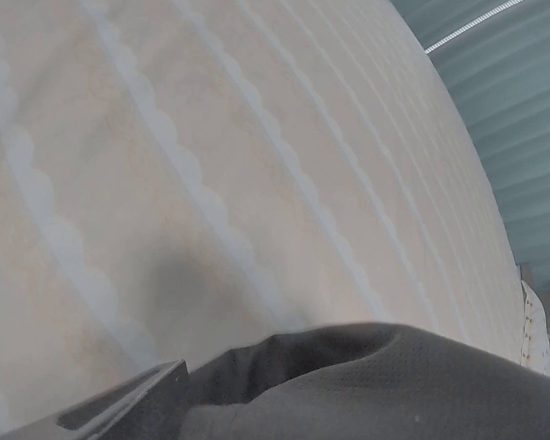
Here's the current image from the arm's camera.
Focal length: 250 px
how much deeper in the frame is point (287, 99) than point (204, 312)
(in millimetres) Answer in JSON.
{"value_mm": 83}
Tell me the distance from the viewpoint to point (220, 337). (in millimetres) Answer in JSON.
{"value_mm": 129}
What distance separates point (220, 337) from point (353, 136)? (in millimetres) Answer in JSON.
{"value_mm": 228}
what depth is point (353, 136) at
(in millimetres) Answer in JSON.
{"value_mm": 255}
How far off is point (168, 102) from whoever took this picture? (in millimetres) Answer in JSON.
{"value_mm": 150}
